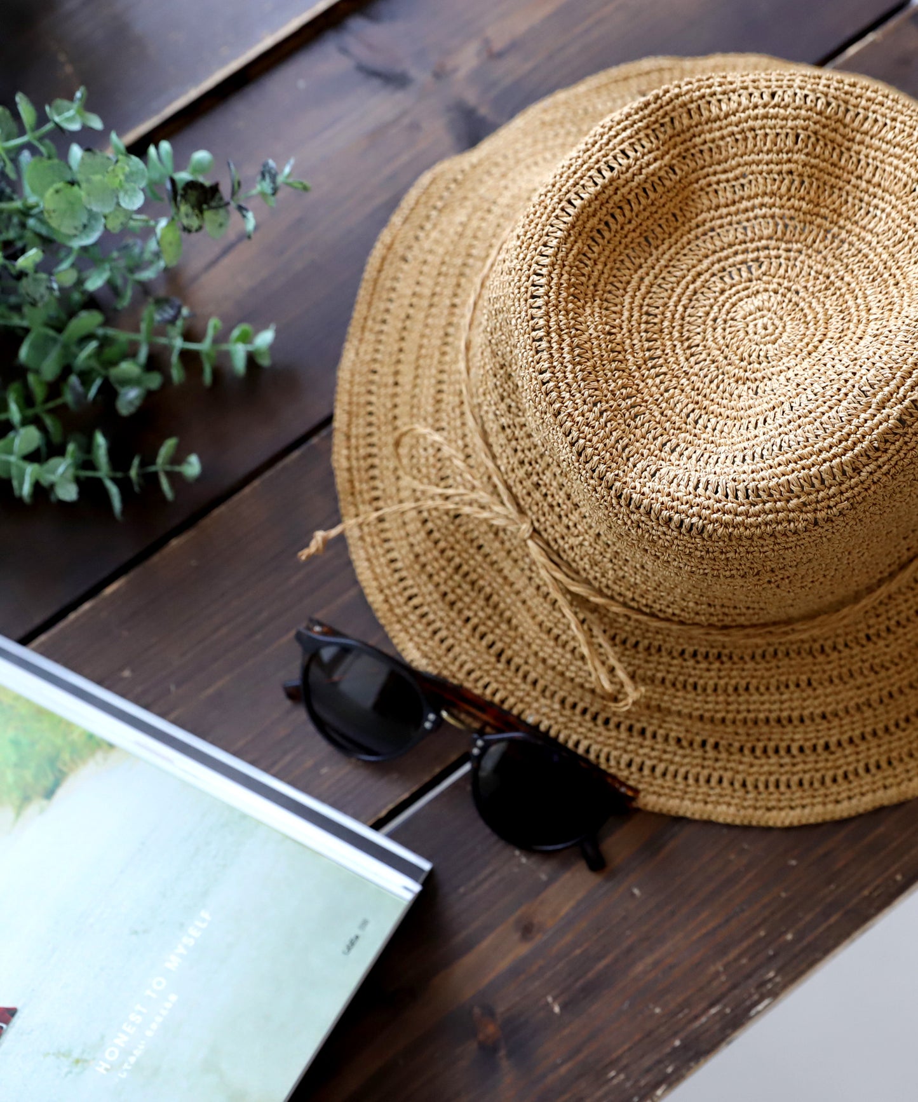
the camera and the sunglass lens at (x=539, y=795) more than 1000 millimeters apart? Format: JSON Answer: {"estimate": false}
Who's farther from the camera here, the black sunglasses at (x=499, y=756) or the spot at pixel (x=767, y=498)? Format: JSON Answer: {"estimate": "black sunglasses at (x=499, y=756)"}
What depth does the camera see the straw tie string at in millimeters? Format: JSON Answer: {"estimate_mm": 485}
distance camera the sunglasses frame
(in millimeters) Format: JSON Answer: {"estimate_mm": 532}
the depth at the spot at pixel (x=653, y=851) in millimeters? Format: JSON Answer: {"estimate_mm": 529}
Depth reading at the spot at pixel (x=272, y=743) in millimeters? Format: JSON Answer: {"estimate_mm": 541}
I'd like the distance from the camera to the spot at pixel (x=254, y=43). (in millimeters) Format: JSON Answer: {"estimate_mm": 575}
